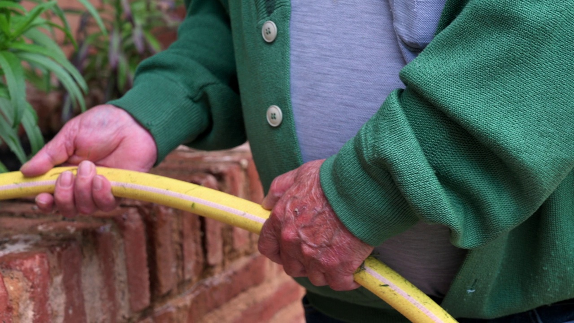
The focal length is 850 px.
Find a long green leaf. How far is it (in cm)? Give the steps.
Pixel: (54, 57)
Opposite edges: (14, 42), (87, 84)
Size in the image = √((87 − 14)² + (84 − 42)²) = 84 px
True size ≈ 10.3 cm
Distance = focal length × true size / size in the image = 850 × 10.3 / 84 = 104.2 cm
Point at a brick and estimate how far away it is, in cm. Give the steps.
Pixel: (135, 258)
Opposite edges: (130, 207), (141, 310)
Size in the image = √((141 − 130)² + (310 − 207)²) = 104 px
True size ≈ 12.1 cm
Distance = focal length × true size / size in the image = 850 × 12.1 / 104 = 98.9 cm
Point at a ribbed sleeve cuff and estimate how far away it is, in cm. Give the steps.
Pixel: (364, 196)
Opposite edges: (330, 157), (397, 233)
Size in the image = √((397 − 330)² + (233 − 157)²) = 101 px
True size ≈ 8.9 cm
Distance = focal length × true size / size in the image = 850 × 8.9 / 101 = 74.9 cm
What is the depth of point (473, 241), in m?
0.750
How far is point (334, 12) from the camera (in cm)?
83.9
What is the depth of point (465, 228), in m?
0.747
